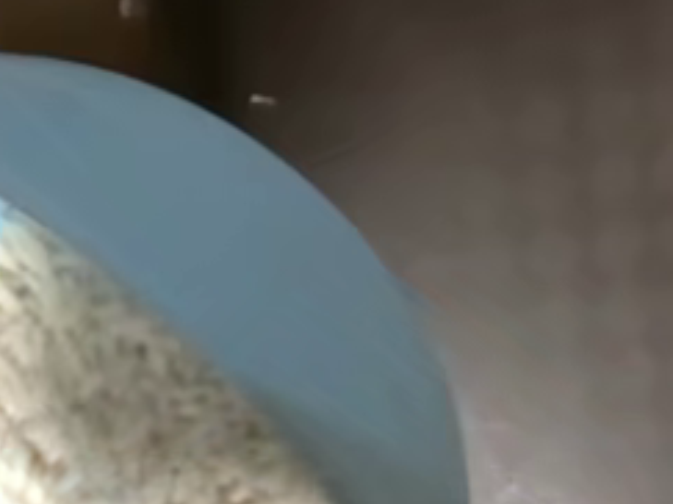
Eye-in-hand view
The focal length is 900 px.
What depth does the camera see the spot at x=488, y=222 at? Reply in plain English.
22.9 centimeters from the camera.
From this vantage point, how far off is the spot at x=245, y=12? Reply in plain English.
Estimated at 22.5 centimeters.
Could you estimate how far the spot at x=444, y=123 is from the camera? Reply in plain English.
22.6 centimeters.
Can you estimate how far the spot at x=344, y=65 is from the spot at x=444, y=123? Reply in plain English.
Roughly 2.9 centimeters in a straight line.
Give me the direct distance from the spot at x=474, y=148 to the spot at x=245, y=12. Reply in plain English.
Looks like 6.6 centimeters.
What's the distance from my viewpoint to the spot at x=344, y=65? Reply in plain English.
The spot at x=344, y=65 sits about 22.5 centimeters away.
